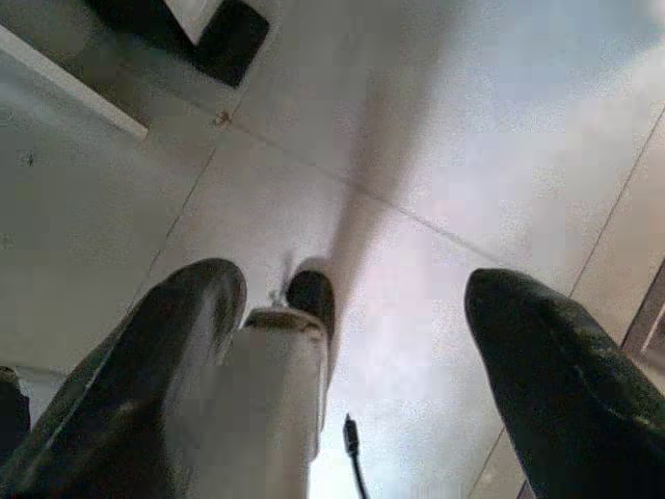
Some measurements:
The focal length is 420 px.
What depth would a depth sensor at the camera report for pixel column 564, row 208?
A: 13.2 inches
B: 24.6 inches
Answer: B
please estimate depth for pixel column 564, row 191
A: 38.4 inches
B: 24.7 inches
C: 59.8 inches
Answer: B
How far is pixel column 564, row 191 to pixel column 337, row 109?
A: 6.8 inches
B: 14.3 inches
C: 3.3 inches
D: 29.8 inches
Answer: B
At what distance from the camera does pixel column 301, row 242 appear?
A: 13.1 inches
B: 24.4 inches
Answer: B
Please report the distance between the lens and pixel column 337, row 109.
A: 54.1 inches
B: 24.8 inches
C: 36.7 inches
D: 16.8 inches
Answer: B
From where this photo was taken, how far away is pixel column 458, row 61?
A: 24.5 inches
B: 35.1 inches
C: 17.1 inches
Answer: A
